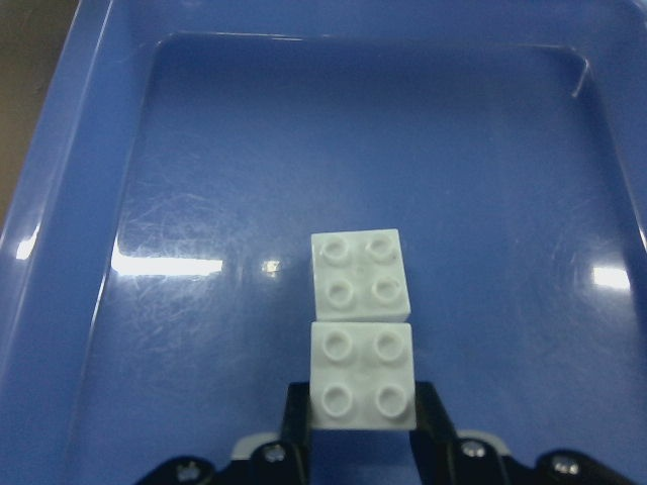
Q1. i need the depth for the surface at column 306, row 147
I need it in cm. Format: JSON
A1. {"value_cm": 21.1}

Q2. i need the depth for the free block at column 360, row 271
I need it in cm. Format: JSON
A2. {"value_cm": 16.4}

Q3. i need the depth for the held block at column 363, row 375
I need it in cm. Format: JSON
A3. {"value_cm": 14.4}

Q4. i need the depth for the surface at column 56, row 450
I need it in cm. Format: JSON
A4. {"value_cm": 15.3}

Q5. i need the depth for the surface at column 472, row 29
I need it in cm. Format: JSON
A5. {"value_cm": 23.7}

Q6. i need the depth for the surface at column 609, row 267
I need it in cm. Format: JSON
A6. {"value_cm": 18.9}

